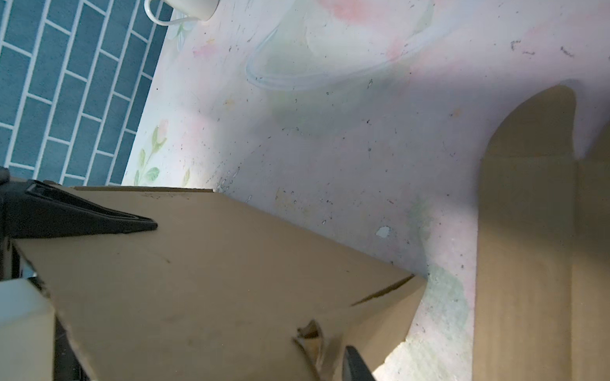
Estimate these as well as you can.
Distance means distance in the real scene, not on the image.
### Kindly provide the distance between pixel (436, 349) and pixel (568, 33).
~226 mm

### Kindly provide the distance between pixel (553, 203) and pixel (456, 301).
~86 mm

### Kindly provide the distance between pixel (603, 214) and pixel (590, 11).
~127 mm

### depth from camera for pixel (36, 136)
~498 mm

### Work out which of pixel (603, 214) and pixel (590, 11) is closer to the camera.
pixel (603, 214)

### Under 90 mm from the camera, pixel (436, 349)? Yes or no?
no

